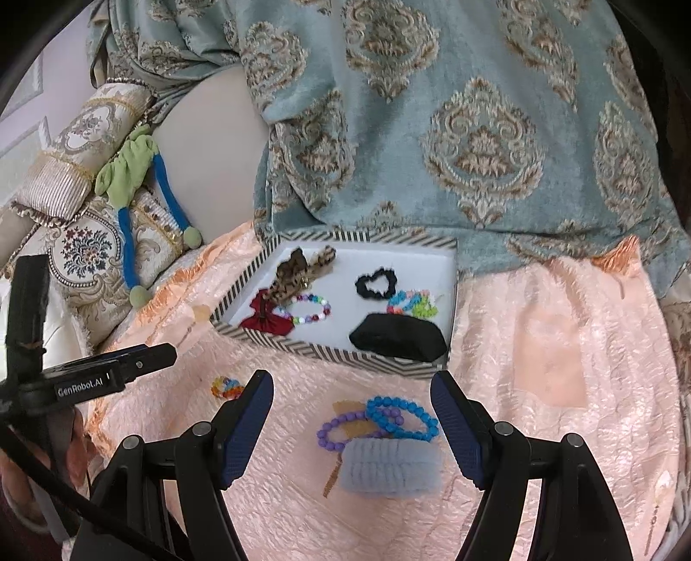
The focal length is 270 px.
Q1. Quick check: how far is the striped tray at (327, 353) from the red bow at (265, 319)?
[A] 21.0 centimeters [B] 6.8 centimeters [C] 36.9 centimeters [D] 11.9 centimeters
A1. D

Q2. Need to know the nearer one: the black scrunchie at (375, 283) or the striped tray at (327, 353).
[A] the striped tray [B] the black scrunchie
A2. A

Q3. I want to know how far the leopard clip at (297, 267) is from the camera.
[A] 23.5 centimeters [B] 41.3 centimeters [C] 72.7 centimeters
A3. B

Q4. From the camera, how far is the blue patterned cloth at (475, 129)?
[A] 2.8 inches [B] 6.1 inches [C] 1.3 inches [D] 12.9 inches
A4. D

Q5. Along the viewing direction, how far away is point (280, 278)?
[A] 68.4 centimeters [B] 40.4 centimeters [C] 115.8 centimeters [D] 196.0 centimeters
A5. B

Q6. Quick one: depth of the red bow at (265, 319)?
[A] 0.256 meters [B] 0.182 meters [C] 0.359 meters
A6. C

